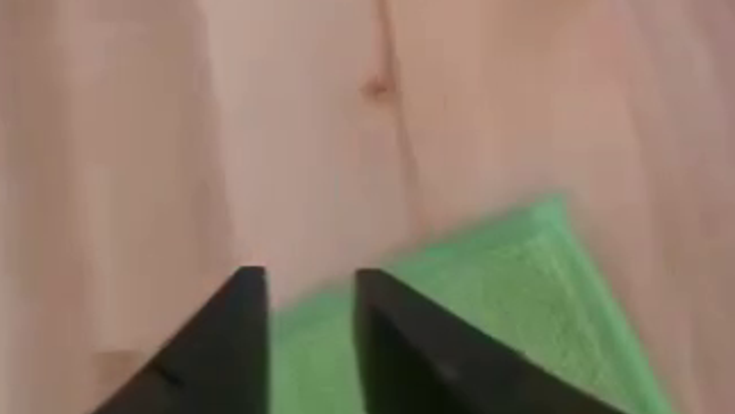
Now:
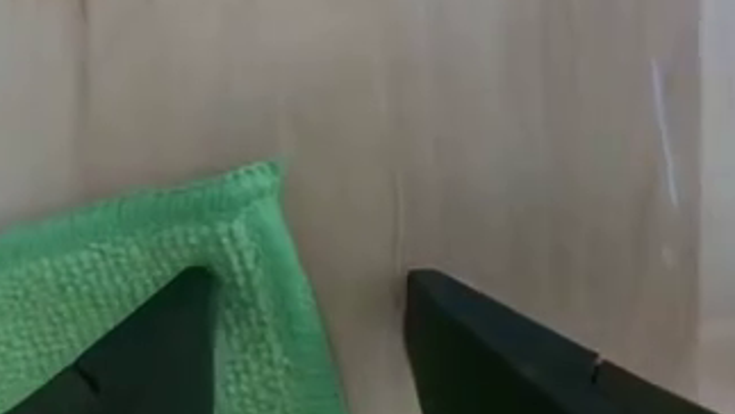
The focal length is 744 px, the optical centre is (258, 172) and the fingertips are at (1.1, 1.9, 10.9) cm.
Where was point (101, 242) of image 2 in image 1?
[444, 266]
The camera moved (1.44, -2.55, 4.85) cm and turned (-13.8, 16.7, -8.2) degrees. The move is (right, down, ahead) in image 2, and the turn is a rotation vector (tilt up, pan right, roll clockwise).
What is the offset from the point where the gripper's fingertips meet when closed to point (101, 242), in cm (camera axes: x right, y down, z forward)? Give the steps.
Same point in image 1: (444, 266)
Lens distortion: small
Corrected for the turn = (444, 266) rotated by (13.8, -16.7, 8.2) degrees = (221, 95)
Shift in y = 95 - 242 = -147 px
Pixels from centre = 95 - 172 = -77 px
Depth = (focal length * move down - pixels from centre * move ahead) / shift = (744 * (-2.55) - (-77) * 4.85) / (-147) = (-1897.2 - (-373.45)) / (-147) = -1523.75 / (-147) = 10.4 cm
Right of the camera = (x - centre x) * depth / focal length = (101 - 258) * 10.4 / 744 = -2.2 cm
Down from the camera = (y - centre y) * depth / focal length = (242 - 172) * 10.4 / 744 = 1.0 cm
Offset = (right, down, depth) - fingertips = (-2.2, 1.0, 10.4) - (1.1, 1.9, 10.9) = (-3.3, -0.9, -0.5) cm
Between the fingers? maybe
